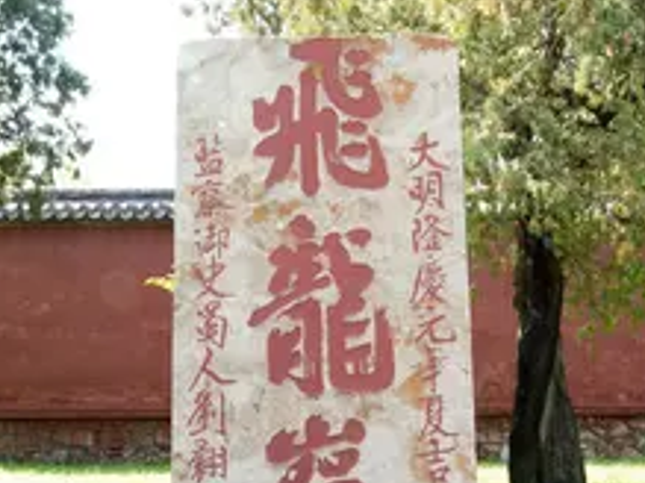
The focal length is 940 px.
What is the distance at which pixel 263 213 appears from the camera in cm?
390

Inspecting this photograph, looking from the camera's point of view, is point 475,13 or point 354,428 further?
point 475,13

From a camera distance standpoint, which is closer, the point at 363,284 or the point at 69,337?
the point at 363,284

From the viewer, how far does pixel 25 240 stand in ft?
39.3

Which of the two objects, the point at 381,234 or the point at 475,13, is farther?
the point at 475,13

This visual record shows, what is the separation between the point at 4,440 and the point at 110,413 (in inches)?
53.5

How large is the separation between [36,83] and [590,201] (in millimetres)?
5623

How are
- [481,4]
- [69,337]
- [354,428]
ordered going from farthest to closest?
[69,337] > [481,4] > [354,428]

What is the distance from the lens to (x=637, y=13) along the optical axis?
604cm

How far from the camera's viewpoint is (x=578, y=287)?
25.5ft

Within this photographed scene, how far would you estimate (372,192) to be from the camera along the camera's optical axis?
3.92 m

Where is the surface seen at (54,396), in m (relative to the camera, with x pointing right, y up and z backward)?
(-3.31, -1.92, -11.60)

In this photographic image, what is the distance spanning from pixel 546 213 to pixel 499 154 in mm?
557

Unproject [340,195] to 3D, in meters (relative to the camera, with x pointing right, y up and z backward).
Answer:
(0.07, 0.18, -3.91)

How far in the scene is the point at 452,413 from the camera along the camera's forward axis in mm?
3733

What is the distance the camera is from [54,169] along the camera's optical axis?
31.3 feet

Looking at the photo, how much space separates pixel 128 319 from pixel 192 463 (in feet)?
27.2

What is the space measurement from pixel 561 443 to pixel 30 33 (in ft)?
20.2

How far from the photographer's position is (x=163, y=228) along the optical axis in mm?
11962

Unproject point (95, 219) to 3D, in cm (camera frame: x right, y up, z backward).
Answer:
(-285, 26, -1192)

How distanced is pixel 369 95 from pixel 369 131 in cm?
15

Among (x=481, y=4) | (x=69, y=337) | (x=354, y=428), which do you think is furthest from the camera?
(x=69, y=337)

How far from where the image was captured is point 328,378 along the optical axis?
3.76 metres
